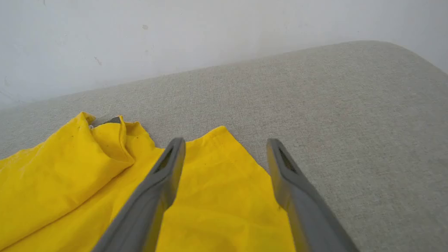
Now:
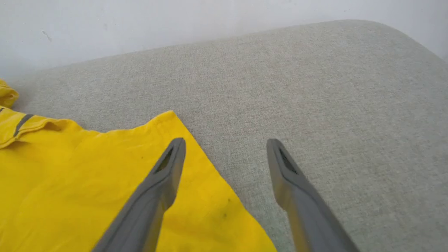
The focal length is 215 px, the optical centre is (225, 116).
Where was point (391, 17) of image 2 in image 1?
[404, 35]
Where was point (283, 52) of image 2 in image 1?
[300, 73]
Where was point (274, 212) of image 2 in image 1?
hidden
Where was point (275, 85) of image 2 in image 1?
[294, 101]
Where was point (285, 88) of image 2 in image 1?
[302, 104]
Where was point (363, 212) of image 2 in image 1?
[365, 202]
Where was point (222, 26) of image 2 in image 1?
[246, 49]
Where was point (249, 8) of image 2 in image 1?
[269, 33]
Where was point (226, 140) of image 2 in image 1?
[254, 146]
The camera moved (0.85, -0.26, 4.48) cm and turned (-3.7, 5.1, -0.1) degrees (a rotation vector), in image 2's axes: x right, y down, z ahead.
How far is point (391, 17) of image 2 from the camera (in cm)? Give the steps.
In image 1: (404, 35)
Lens distortion: too large to triangulate
Depth ~ 40.9 cm
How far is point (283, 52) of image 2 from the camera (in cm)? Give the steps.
In image 1: (300, 73)
Lens distortion: small
Without the rotation = (300, 73) rotated by (3.7, -5.1, 0.1) degrees = (280, 60)
Disparity in y = 60 - 52 = 8 px, too small to triangulate
Depth ~ 24.4 cm
